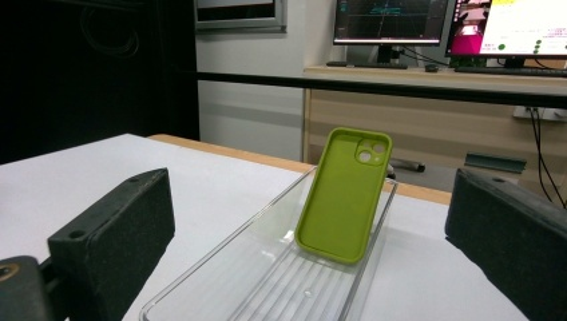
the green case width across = 8 centimetres
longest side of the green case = 15 centimetres
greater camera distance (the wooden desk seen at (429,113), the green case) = The wooden desk
